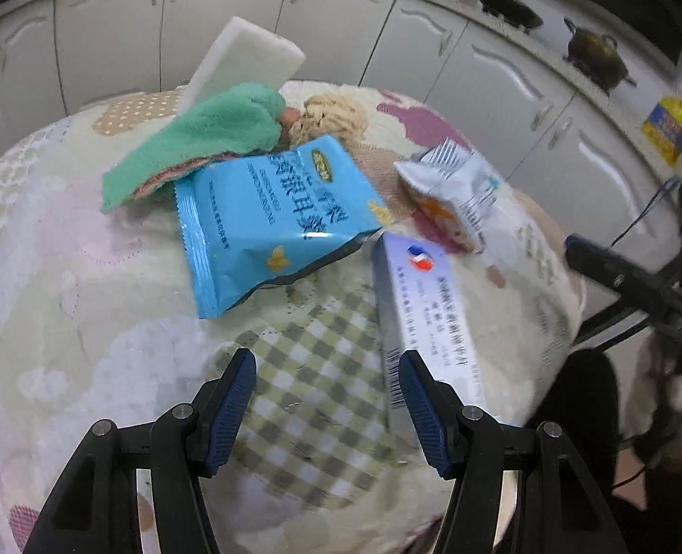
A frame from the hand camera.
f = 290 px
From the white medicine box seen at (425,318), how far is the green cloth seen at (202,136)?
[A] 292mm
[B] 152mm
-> B
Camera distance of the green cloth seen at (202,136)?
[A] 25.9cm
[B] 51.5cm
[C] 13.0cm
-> C
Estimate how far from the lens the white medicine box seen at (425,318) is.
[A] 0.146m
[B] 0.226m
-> A
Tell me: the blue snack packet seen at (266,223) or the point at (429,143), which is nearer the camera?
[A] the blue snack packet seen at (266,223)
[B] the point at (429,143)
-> A
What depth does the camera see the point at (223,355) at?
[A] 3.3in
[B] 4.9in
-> B
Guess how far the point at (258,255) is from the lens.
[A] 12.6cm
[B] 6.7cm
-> A
